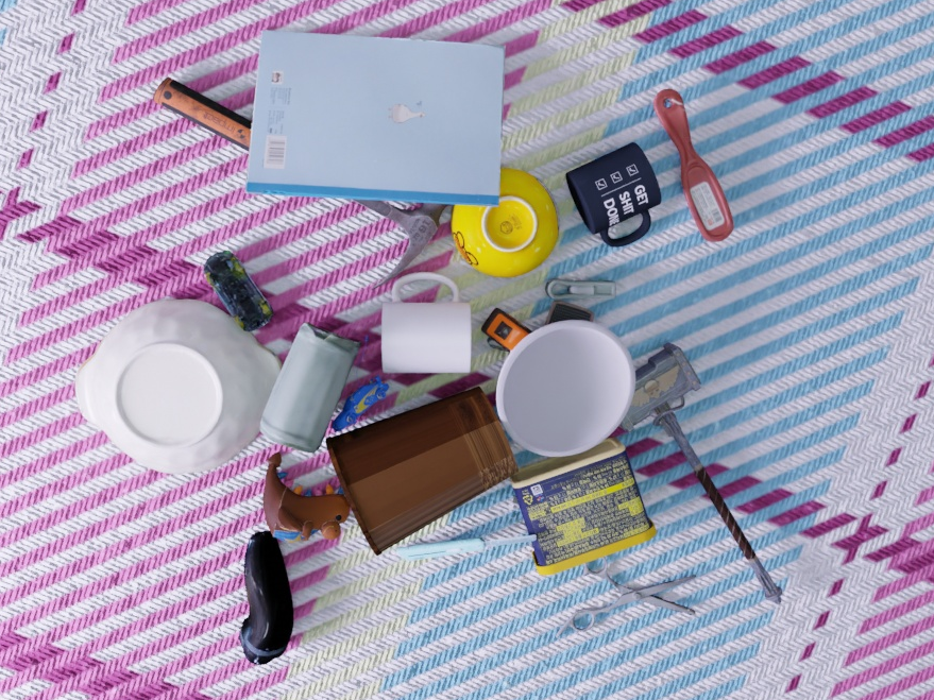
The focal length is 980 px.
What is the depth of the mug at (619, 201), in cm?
103.1
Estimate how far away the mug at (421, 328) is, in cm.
102.8
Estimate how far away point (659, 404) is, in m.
1.062
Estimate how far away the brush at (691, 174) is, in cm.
104.6
